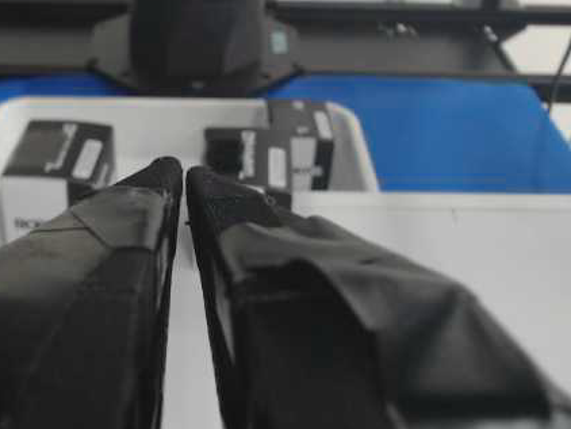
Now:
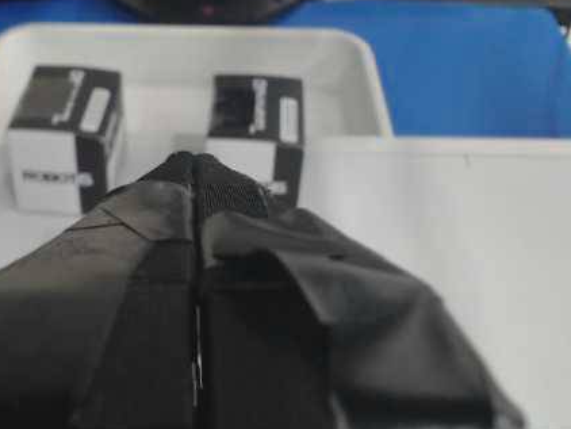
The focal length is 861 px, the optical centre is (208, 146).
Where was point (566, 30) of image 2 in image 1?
[548, 106]
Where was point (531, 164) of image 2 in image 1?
[516, 217]
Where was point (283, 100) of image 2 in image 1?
[272, 150]
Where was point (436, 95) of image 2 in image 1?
[423, 164]
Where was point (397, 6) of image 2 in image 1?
[383, 83]
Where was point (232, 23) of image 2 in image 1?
[221, 98]
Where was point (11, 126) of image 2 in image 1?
[4, 174]
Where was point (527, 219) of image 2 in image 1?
[514, 268]
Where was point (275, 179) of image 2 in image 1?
hidden
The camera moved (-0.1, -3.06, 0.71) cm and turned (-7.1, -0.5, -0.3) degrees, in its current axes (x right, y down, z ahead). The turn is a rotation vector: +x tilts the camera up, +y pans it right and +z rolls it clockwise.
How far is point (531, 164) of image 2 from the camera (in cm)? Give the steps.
In image 1: (516, 217)
Lens distortion: small
Without the rotation = (516, 217) rotated by (7.1, 0.5, 0.3) degrees = (524, 112)
Disparity in y = 112 - 164 = -52 px
Pixels from centre = 112 - 146 = -34 px
Depth = (focal length * move down - pixels from centre * move ahead) / disparity = (861 * (-3.06) - (-34) * 0.71) / (-52) = (-2634.66 - (-24.14)) / (-52) = -2610.52 / (-52) = 50.2 cm
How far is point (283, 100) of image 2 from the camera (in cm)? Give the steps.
In image 1: (272, 150)
Lens distortion: small
Without the rotation = (272, 150) rotated by (7.1, 0.5, 0.3) degrees = (280, 43)
Disparity in y = 43 - 100 = -57 px
Pixels from centre = 43 - 146 = -103 px
Depth = (focal length * move down - pixels from centre * move ahead) / disparity = (861 * (-3.06) - (-103) * 0.71) / (-57) = (-2634.66 - (-73.13)) / (-57) = -2561.53 / (-57) = 44.9 cm
